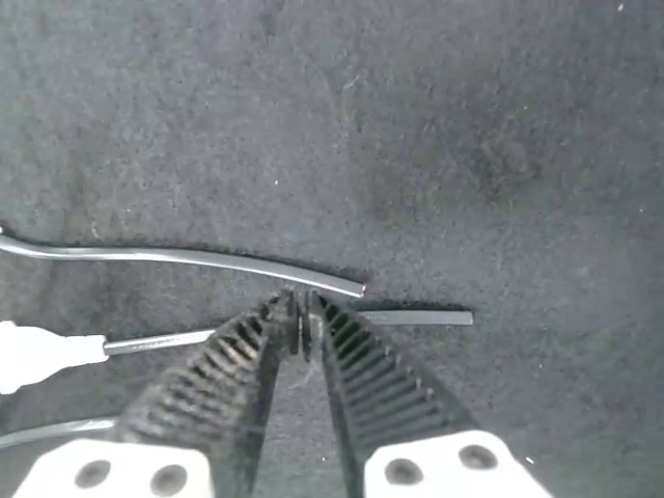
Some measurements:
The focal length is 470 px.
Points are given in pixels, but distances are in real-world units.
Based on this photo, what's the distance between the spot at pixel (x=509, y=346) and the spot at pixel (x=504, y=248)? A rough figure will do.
3 centimetres

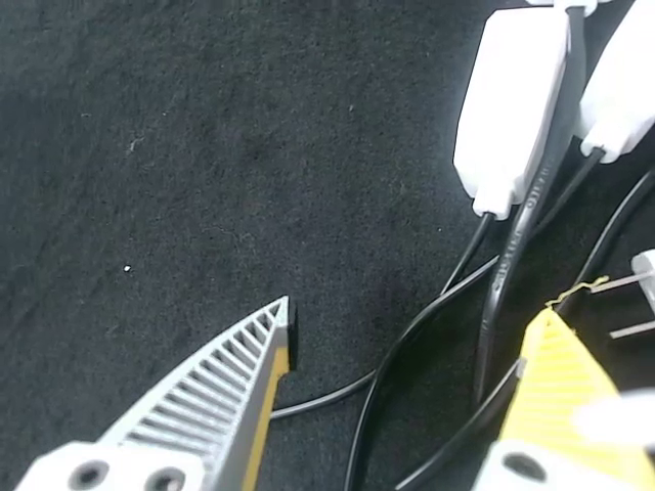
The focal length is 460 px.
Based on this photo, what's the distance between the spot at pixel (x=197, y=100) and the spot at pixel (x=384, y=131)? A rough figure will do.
8 centimetres

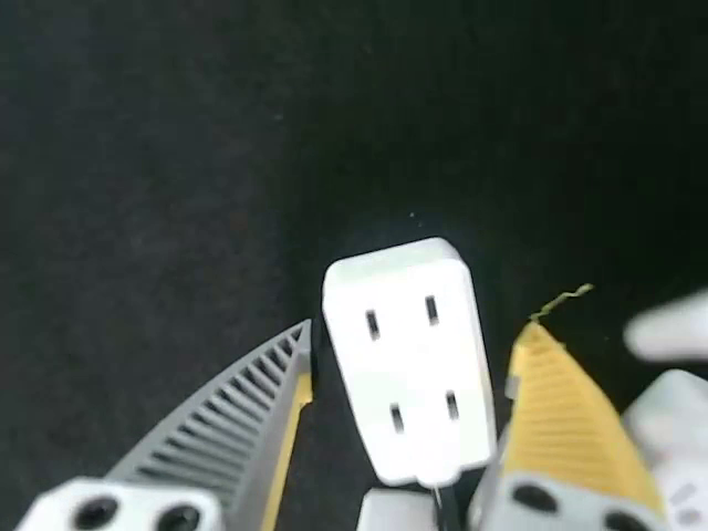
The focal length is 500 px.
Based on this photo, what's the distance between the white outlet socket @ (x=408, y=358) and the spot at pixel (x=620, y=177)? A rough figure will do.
6 centimetres

